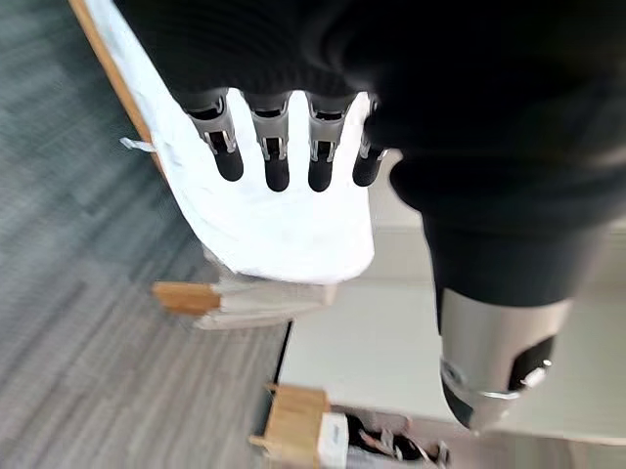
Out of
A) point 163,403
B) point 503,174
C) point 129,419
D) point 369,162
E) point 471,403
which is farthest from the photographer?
point 163,403

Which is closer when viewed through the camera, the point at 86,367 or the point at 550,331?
the point at 550,331

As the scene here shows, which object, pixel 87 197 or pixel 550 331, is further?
pixel 87 197

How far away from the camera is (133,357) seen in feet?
2.991

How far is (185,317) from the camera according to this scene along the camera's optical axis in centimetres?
113.3

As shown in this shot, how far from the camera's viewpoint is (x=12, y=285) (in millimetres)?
613

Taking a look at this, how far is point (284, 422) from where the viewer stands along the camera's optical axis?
5.667 ft

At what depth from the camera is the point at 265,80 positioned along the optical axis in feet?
0.248

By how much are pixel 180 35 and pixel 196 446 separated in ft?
4.900

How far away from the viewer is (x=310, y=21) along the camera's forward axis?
0.058 m

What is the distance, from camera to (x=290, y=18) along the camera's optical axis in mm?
59

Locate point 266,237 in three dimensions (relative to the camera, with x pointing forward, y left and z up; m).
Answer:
(0.688, 0.120, 0.032)

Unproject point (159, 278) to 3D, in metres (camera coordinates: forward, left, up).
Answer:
(1.006, 0.524, -0.088)

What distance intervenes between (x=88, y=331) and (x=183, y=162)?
1.768ft

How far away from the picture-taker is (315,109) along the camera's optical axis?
0.127 metres

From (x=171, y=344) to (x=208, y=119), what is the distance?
1123mm

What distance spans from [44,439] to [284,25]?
0.978 metres

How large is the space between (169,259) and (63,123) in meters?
0.474

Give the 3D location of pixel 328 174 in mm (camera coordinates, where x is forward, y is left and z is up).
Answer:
(179, -5, 46)

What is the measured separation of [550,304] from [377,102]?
6.2cm

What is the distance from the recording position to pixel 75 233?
2.426 feet

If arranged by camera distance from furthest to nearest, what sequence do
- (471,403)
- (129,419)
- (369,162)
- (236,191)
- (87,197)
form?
(129,419), (87,197), (236,191), (369,162), (471,403)

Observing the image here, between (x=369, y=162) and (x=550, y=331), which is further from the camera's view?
(x=369, y=162)
